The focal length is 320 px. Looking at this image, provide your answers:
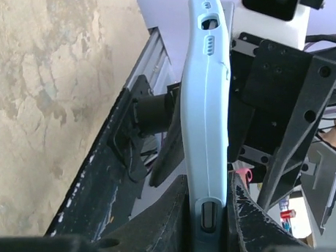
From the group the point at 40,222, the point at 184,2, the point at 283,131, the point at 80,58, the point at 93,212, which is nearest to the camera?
the point at 283,131

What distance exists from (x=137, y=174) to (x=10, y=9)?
0.909 ft

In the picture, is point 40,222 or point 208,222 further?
point 40,222

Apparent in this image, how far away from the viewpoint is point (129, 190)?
0.482m

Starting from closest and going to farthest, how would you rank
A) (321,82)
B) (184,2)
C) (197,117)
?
1. (197,117)
2. (321,82)
3. (184,2)

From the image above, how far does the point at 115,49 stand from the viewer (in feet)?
1.778

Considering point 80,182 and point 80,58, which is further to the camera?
point 80,58

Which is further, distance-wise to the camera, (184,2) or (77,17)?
(184,2)

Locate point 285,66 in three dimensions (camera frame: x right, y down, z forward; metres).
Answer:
(0.086, -0.043, 0.220)

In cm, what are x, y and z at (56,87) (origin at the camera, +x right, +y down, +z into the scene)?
(-12.2, -4.3, 38.2)

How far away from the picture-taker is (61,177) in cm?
36.1

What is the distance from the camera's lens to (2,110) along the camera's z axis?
12.01 inches

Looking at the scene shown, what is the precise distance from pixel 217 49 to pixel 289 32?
0.166 meters

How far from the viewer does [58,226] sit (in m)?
0.340

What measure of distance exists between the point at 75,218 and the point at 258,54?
0.265 meters

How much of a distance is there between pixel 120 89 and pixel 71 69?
0.127 meters

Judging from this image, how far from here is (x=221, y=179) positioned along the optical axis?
0.297 feet

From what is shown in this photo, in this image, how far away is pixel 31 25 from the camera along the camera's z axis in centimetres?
36.1

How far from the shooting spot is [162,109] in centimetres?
50.9

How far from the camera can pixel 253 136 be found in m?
0.251

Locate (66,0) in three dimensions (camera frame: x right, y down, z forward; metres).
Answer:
(-0.127, -0.162, 0.434)

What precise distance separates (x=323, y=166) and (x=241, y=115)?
68.6 centimetres

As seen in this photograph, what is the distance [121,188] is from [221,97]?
0.401 m
